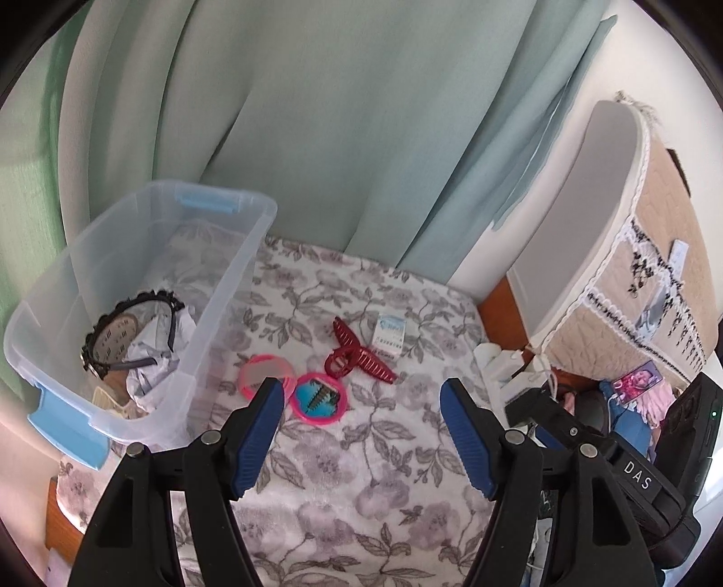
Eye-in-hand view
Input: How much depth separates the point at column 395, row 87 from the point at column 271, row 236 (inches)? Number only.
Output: 8.4
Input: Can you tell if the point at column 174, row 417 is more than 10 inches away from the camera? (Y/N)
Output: N.
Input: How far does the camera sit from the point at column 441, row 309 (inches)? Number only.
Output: 21.0
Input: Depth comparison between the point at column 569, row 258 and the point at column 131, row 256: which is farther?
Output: point at column 569, row 258
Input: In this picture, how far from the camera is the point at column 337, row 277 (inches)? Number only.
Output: 19.6
